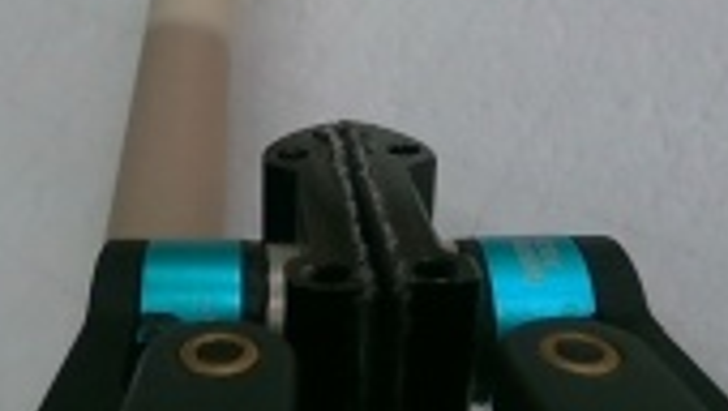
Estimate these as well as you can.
What's farther from the viewpoint: point column 614, row 297 or point column 665, row 263? Answer: Point column 665, row 263.
How far away from the viewer does point column 704, row 23 sit in millimetres? Answer: 143mm.
Estimate the distance between the camera and point column 653, row 139. Measure in millimetres. Answer: 136mm.
Please compute the straight-line distance between point column 665, row 263 and point column 207, row 288. Measure in millimetres. Answer: 74mm.
What is the distance between the camera and point column 319, row 104 in millimetres? Answer: 154mm.
